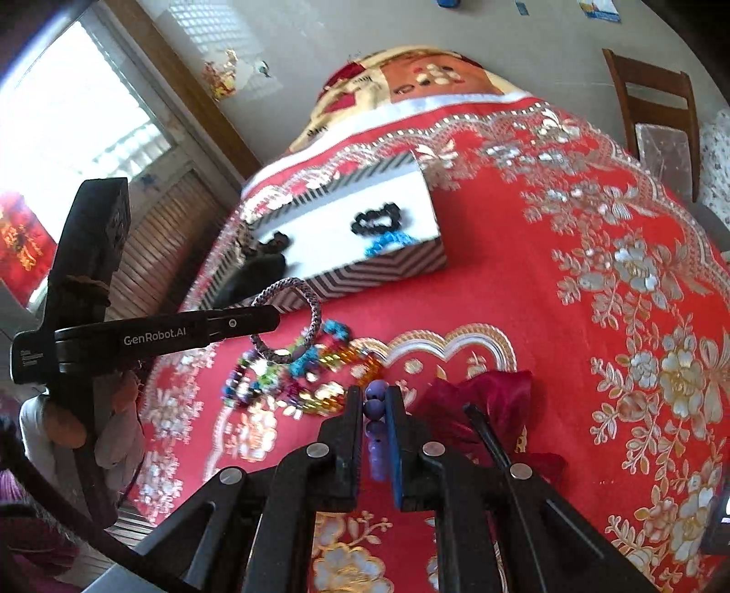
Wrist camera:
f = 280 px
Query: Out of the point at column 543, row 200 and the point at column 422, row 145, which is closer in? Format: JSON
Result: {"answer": "point at column 543, row 200"}
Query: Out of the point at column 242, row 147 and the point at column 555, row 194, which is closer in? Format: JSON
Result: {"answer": "point at column 555, row 194"}
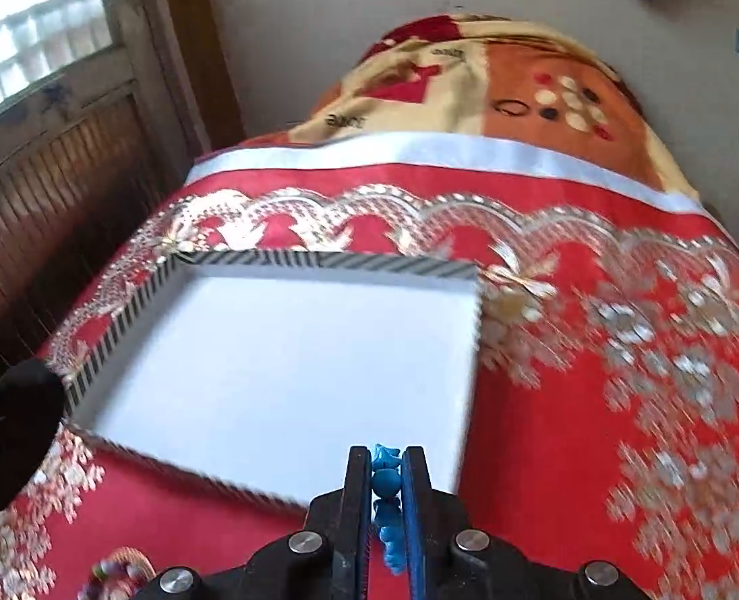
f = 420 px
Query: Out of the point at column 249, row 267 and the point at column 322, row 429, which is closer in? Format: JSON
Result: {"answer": "point at column 322, row 429"}
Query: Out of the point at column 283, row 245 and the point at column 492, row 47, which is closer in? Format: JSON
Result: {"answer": "point at column 283, row 245"}
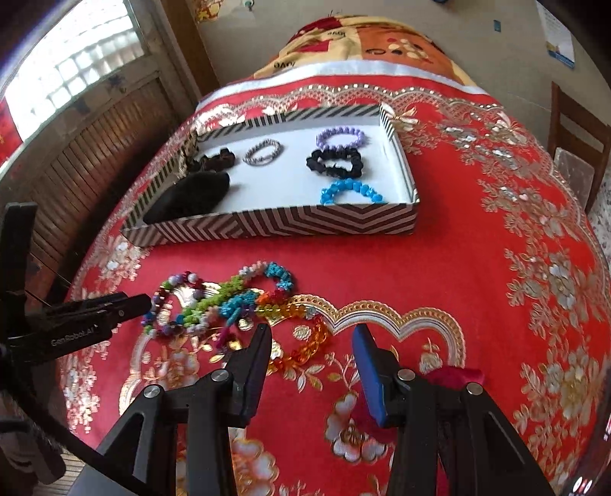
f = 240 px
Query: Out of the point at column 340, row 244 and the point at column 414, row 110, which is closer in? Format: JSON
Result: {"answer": "point at column 340, row 244"}
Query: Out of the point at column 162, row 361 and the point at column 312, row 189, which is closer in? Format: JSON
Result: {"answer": "point at column 162, row 361"}
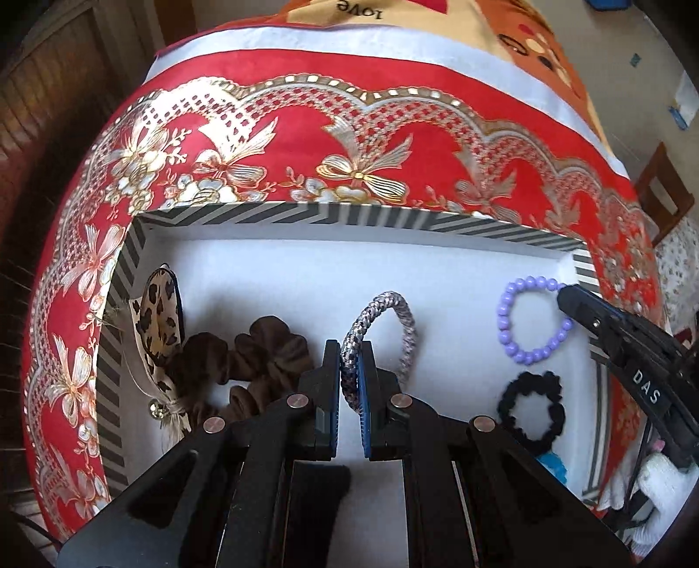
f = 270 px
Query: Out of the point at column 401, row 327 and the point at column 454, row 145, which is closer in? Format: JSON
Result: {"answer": "point at column 401, row 327"}
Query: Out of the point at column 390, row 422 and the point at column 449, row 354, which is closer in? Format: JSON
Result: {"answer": "point at column 390, row 422"}
